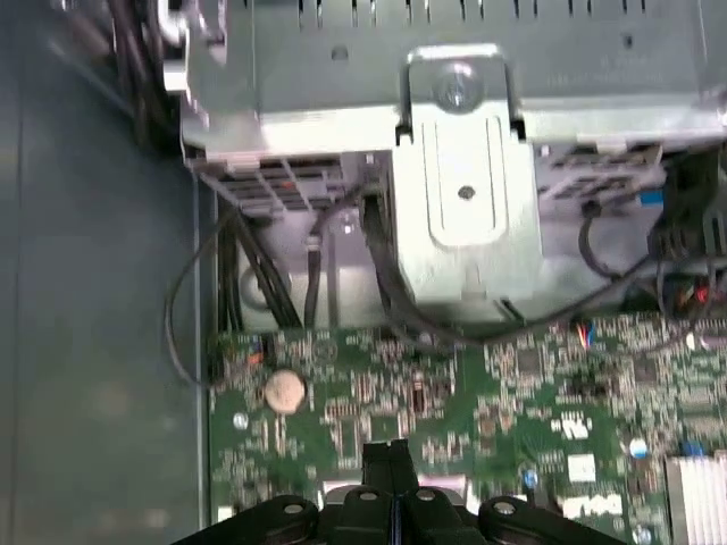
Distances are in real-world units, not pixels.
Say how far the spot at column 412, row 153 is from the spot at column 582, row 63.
Somewhere around 6.7 cm.
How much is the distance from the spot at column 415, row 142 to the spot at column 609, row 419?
It comes to 17.2 cm.
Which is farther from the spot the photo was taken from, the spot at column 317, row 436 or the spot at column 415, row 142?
The spot at column 317, row 436 is more distant.
